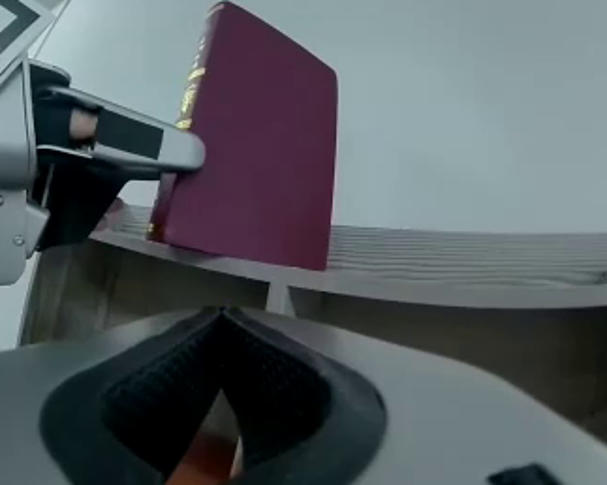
The spot at (x=194, y=42): more than 100cm from the lens or not? (Y/N)

N

does the camera sit more than 60cm from the spot at (x=309, y=173)
(Y/N)

N

Could you estimate how far the book at (x=262, y=145) is from the camera? Round it. Use a full sentence.

From the viewpoint of this photo, the book at (x=262, y=145) is 22cm away.

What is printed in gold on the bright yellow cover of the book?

The book's cover is not yellow but a plain dark maroon, and the gold markings are on its spine.

How far off is the spot at (x=203, y=81) from whoever took this picture? Round it. Use a full sentence.

From where the picture was taken, the spot at (x=203, y=81) is about 18cm away.

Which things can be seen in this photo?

A maroon book, a silver and black robotic gripper, a shelf with a ridged surface, a pale wall, and black gripper jaws at the bottom with something reddish-orange between them.

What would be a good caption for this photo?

A robotic gripper holds a hardcover book upright on a shelf against a pale wall.

